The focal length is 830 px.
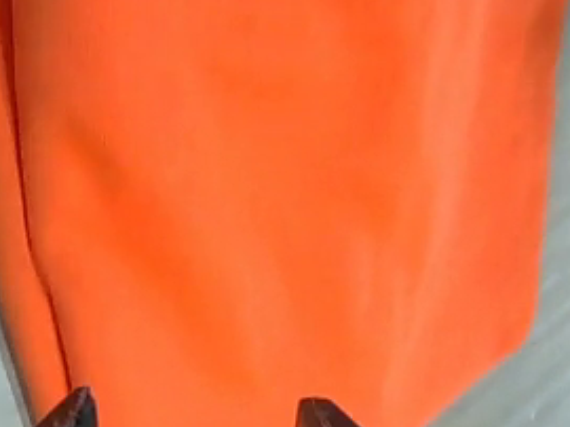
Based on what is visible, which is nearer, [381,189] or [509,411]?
[381,189]

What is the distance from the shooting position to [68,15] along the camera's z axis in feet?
0.57

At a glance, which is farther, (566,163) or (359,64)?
(566,163)

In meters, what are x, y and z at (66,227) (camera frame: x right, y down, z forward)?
(-0.050, 0.003, 0.186)

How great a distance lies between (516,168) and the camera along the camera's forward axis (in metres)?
0.32

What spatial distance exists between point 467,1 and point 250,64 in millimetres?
88

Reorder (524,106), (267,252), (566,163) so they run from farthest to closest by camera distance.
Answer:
1. (566,163)
2. (524,106)
3. (267,252)

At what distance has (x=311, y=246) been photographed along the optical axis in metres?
0.24

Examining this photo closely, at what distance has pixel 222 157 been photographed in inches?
8.35

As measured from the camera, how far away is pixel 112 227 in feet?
0.64

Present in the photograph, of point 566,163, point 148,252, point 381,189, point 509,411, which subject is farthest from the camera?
point 509,411

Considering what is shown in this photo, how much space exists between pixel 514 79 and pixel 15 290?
0.646 ft

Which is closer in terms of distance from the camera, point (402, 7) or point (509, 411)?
point (402, 7)

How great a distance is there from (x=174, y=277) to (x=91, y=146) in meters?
0.04

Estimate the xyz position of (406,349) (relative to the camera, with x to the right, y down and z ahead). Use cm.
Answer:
(4.3, 4.9, 29.6)

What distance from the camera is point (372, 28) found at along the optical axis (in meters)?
0.23

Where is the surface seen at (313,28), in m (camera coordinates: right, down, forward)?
(0.007, -0.047, 0.221)

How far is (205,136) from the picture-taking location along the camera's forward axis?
20.6cm

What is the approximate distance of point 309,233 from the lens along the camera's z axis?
0.24 m

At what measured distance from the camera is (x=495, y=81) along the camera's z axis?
11.70 inches

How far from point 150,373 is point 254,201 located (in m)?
0.05

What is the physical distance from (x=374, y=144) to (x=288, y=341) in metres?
0.06
